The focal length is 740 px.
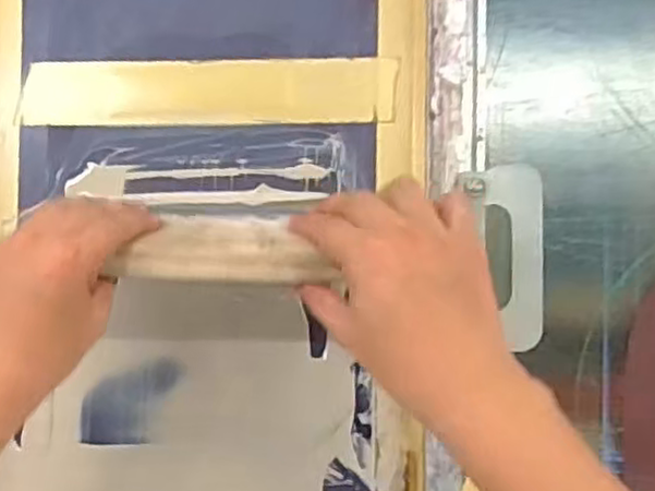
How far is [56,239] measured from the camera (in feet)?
1.235

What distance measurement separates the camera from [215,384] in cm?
52.6

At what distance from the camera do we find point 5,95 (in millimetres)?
517

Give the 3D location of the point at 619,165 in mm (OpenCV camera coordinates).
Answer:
(196, -54, 568)

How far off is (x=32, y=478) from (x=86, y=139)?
0.828ft

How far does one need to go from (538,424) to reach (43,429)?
33.9cm

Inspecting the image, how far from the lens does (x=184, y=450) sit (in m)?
0.521

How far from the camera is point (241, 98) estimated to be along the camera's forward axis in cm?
53.4

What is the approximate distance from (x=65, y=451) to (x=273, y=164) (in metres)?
0.259

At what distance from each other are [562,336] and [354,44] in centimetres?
25.6

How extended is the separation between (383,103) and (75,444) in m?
0.332

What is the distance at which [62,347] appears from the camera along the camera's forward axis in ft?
1.232

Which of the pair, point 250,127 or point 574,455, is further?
point 250,127

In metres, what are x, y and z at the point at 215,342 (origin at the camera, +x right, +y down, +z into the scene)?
(-0.083, 0.070, 0.526)

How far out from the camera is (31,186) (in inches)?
20.28

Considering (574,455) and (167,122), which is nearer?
(574,455)

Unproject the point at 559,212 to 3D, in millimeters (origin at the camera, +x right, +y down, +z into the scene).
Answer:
(157, -22, 565)

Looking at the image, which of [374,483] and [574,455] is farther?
[374,483]

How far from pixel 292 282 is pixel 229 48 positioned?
211 millimetres

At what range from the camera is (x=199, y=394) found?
1.722 ft

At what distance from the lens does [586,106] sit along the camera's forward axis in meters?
0.565
